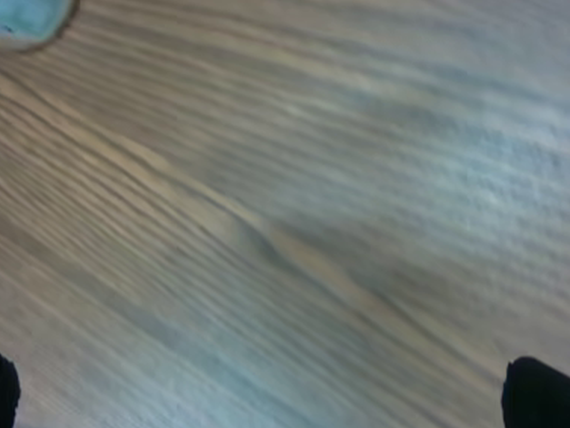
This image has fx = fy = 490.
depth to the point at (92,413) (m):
0.260
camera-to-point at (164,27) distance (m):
0.239
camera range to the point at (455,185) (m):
0.217
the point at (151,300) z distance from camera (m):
0.249
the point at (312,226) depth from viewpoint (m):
0.230
